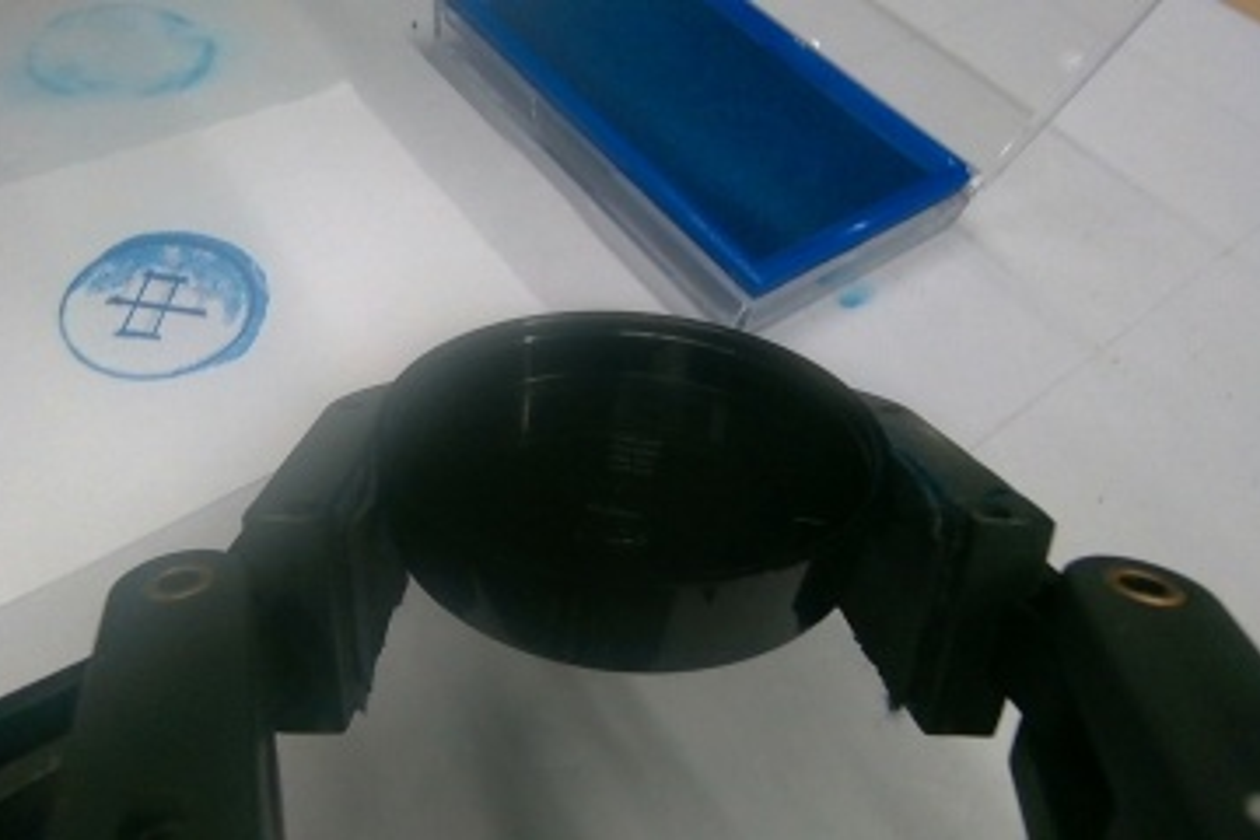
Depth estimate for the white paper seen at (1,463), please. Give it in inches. About 5.6 inches.
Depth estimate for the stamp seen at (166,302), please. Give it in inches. About 6.5 inches.
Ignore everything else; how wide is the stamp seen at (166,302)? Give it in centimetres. Probably around 4.2 centimetres.
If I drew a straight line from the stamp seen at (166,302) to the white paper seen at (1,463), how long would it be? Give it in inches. About 1.8 inches, straight-line.
